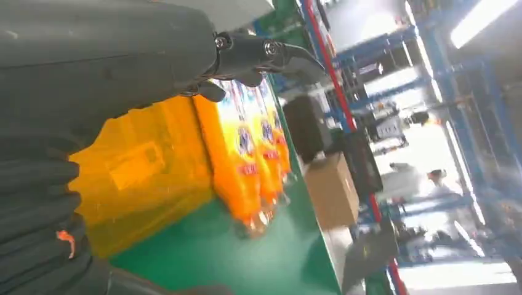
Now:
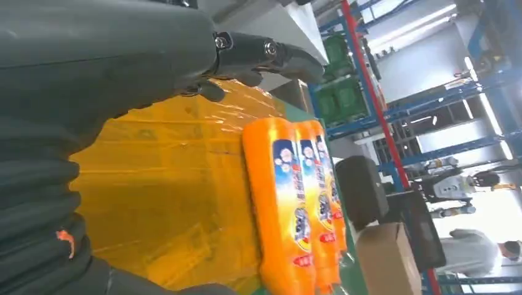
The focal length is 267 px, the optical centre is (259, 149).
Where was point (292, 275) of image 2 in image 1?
[239, 181]
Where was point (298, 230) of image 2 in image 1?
[241, 145]
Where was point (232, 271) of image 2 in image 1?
[187, 182]
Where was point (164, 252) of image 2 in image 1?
[124, 162]
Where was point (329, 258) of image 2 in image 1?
[272, 172]
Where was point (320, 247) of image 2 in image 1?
[264, 163]
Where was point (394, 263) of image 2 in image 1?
[334, 185]
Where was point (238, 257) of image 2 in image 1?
[192, 172]
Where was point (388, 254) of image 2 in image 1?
[329, 178]
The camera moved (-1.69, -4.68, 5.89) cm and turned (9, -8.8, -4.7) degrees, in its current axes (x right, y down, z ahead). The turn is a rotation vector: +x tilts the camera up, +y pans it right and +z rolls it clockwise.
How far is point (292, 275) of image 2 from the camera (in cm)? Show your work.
In image 1: (239, 181)
Lens distortion: small
With the camera's turn undone = (239, 181) rotated by (-9, 8.8, 4.7) degrees = (276, 225)
Parallax in y = 225 - 275 = -50 px
Pixels from centre = 225 - 149 = 76 px
Depth = (focal length × move down - pixels from centre × move ahead) / parallax = (267 × (-4.68) - 76 × 5.89) / (-50) = (-1249.56 - 447.64) / (-50) = -1697.2 / (-50) = 33.9 cm
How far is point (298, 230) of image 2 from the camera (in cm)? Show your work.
In image 1: (241, 145)
Lens distortion: small
With the camera's turn undone = (241, 145) rotated by (-9, 8.8, 4.7) degrees = (281, 187)
Parallax in y = 187 - 230 = -43 px
Pixels from centre = 187 - 149 = 38 px
Depth = (focal length × move down - pixels from centre × move ahead) / parallax = (267 × (-4.68) - 38 × 5.89) / (-43) = (-1249.56 - 223.82) / (-43) = -1473.38 / (-43) = 34.3 cm
